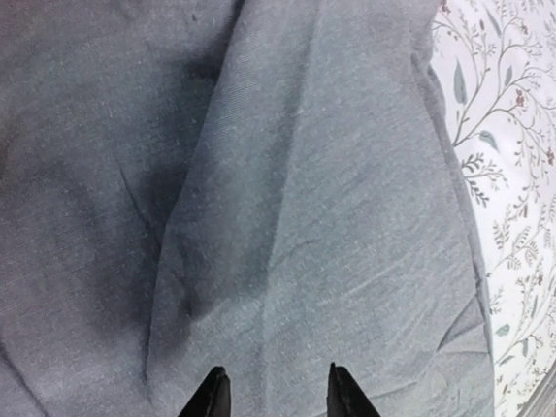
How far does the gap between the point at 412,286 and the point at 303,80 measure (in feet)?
0.386

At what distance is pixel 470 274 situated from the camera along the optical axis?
18.4 cm

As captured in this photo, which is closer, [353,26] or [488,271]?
[353,26]

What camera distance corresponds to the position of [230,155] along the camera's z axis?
0.424 ft

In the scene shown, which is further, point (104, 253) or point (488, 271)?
point (488, 271)

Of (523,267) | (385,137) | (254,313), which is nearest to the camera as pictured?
(254,313)

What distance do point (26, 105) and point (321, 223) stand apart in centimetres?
13.4

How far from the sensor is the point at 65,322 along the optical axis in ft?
0.348

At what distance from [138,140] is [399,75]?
13.3 centimetres

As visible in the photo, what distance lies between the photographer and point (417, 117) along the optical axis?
0.541 feet

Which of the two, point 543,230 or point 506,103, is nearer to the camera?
point 506,103

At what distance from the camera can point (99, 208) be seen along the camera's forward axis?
11.1 cm

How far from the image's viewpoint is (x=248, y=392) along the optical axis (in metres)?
0.135

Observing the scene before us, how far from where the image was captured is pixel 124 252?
0.115 m

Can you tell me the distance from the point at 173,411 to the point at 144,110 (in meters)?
0.128

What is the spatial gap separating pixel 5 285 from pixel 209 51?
0.412ft

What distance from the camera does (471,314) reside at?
186 millimetres

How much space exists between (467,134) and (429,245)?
78 mm

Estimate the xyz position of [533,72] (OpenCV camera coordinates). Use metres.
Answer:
(0.236, -0.127, 0.225)

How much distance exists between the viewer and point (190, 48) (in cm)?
12.1

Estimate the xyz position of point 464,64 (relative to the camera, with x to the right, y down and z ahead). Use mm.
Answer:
(124, -97, 183)

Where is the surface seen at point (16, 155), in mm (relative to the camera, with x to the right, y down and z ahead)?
(-99, -20, 97)

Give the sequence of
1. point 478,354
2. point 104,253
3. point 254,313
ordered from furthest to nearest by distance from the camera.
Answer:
point 478,354 > point 254,313 > point 104,253
